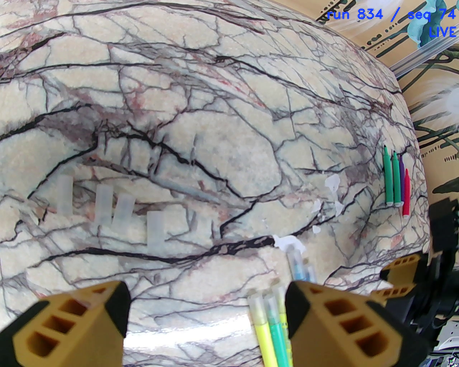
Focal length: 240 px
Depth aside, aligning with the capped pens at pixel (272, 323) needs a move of 7.7 cm right and 15.7 cm down.
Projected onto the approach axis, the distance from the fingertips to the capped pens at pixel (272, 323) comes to 5.5 cm.
